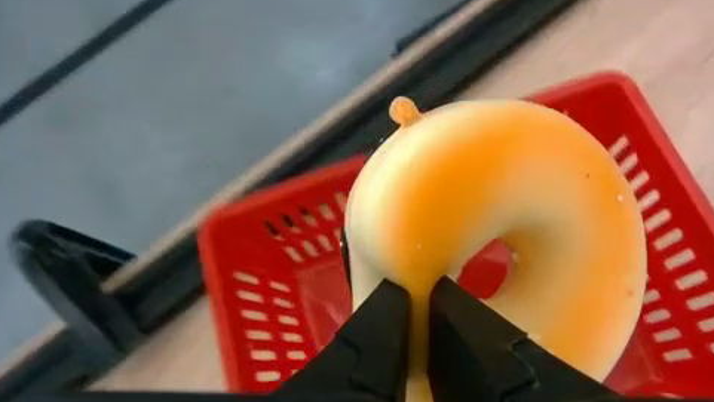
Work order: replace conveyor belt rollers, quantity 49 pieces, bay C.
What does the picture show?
A dark gripper is at an orange-and-cream, ring-shaped object that looks like a doughnut, above a red slotted plastic basket.
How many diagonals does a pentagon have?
Five
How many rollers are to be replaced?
49 pieces
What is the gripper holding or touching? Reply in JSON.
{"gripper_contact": "orange-and-cream ring-shaped object"}
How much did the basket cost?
Can't tell from the photo.
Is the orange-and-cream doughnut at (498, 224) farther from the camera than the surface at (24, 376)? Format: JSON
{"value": false}
